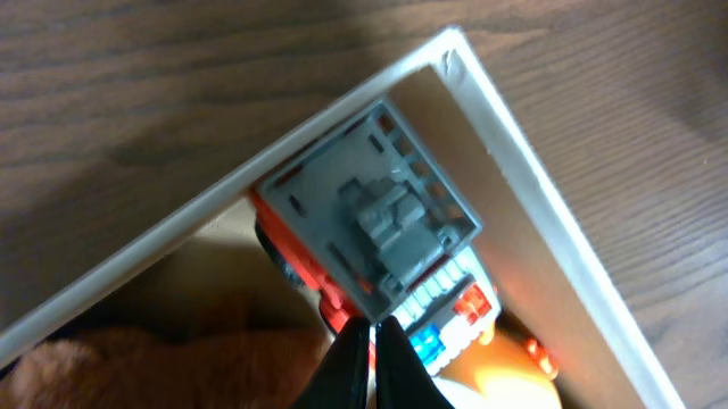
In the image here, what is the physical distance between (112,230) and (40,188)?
0.031 metres

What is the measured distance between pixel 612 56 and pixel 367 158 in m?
0.175

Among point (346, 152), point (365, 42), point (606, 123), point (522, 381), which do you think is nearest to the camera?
point (346, 152)

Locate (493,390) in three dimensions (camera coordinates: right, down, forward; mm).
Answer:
(47, 69, 136)

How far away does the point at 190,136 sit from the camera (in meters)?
0.157

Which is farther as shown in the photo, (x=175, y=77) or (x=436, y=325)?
(x=175, y=77)

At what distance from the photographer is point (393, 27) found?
0.170 metres

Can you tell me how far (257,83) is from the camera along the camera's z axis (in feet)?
0.526

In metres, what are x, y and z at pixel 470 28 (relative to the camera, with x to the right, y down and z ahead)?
(0.050, -0.086, 0.178)

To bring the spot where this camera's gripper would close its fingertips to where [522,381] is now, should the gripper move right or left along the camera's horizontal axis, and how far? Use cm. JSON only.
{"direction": "right", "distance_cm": 6.0}

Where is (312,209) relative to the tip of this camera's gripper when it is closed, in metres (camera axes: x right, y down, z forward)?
(-0.014, -0.032, 0.003)

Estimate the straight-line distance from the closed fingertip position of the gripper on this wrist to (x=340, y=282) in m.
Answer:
0.015

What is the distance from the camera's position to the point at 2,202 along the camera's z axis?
0.476 feet

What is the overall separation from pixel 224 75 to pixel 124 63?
3.9 cm

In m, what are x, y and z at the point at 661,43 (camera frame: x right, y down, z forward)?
(0.162, -0.089, 0.201)

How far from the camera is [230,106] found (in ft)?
0.521

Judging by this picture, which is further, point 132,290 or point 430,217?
point 132,290

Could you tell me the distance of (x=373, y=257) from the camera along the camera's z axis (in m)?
0.100

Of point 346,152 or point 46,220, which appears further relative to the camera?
point 46,220

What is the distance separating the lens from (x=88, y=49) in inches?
5.75

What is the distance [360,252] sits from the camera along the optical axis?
0.100m

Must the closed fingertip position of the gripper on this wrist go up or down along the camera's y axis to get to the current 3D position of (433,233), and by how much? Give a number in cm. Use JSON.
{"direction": "up", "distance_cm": 2.6}

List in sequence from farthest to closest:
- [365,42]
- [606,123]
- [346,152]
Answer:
[606,123] > [365,42] > [346,152]

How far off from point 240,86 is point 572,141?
169 mm

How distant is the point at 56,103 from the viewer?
14.6 centimetres

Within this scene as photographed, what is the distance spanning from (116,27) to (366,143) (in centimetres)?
12.4

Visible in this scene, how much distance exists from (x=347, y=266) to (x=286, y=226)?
1.9cm
